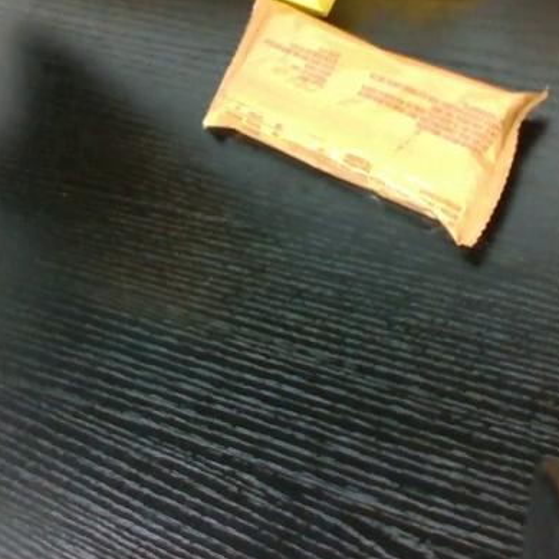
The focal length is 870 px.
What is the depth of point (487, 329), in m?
0.33
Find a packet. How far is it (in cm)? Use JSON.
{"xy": [424, 135], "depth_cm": 33.9}
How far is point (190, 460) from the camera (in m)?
0.35
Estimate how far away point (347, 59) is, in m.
0.36
